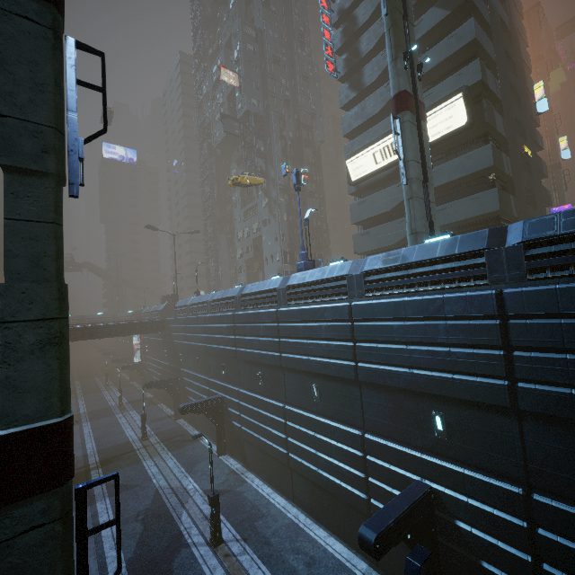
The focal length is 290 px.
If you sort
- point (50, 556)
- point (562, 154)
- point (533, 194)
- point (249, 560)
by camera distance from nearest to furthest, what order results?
point (50, 556) < point (249, 560) < point (533, 194) < point (562, 154)

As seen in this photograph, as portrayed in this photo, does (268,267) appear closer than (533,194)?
No

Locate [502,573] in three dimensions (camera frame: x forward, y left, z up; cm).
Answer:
(901, -674, -897)

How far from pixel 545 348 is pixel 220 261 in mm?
50937

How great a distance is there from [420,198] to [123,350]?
72161 mm

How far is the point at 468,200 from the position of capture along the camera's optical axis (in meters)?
20.0

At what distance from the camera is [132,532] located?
641 inches

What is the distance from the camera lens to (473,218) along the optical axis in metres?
20.2

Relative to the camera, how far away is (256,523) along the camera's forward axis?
16219 millimetres

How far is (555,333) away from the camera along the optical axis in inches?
311

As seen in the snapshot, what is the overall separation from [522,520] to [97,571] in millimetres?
18319

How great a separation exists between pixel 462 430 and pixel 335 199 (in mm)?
72305

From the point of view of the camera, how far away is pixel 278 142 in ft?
145

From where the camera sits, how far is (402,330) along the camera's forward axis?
11.5 m

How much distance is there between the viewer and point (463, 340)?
9.75 metres

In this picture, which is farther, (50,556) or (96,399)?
(96,399)

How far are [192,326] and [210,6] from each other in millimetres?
68033

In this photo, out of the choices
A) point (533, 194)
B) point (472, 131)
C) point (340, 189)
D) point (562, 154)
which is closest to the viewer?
point (472, 131)

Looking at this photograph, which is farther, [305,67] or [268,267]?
[305,67]

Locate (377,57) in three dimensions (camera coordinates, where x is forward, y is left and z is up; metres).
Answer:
(25.52, -8.01, 20.45)

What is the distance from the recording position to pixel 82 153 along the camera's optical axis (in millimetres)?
5930

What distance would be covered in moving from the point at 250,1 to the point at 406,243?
51.6m

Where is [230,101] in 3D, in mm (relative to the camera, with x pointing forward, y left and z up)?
(48469, 9618, 31429)
